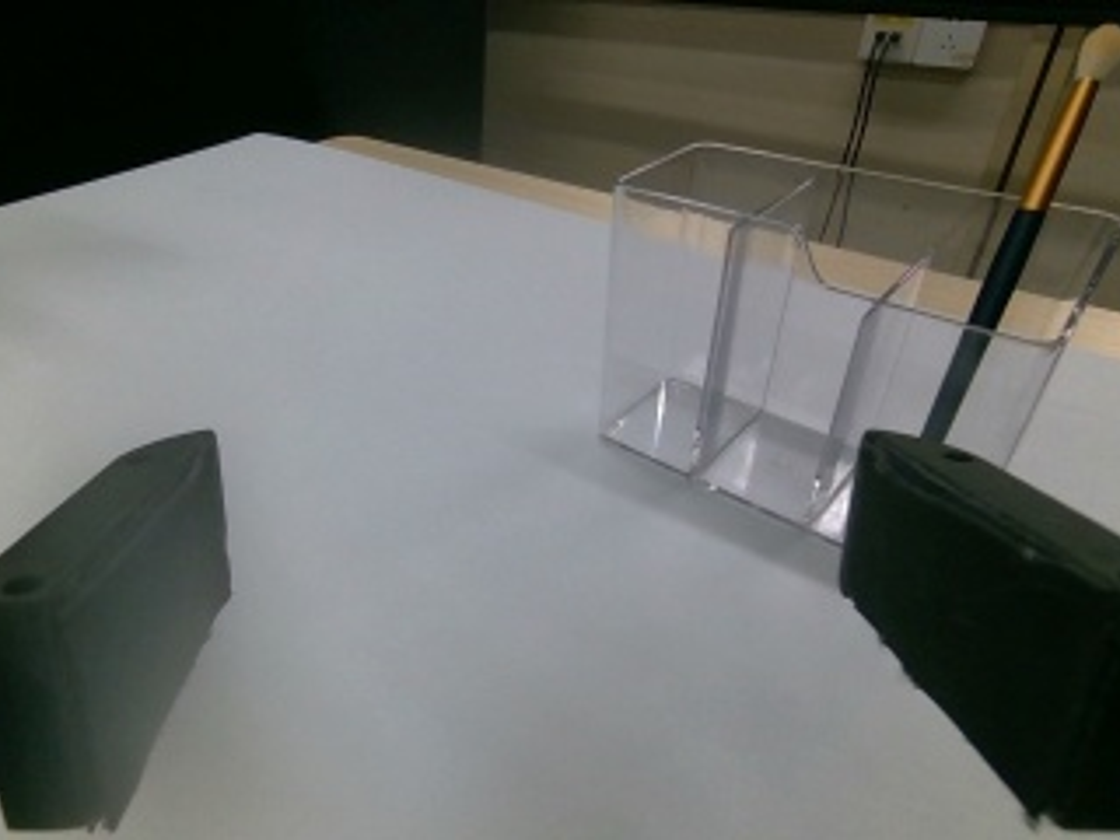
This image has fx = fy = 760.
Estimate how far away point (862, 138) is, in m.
1.37
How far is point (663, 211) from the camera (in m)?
0.23
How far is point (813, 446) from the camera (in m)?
0.23
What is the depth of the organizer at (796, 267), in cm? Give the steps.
True size ≈ 12.3 cm
Opposite edges: (609, 313), (1040, 389)
Size in the image = √((1040 − 609)² + (389 − 313)²) = 438 px
Depth = focal length × true size ÷ size in the image = 760 × 12.3 ÷ 438 = 21.3 cm
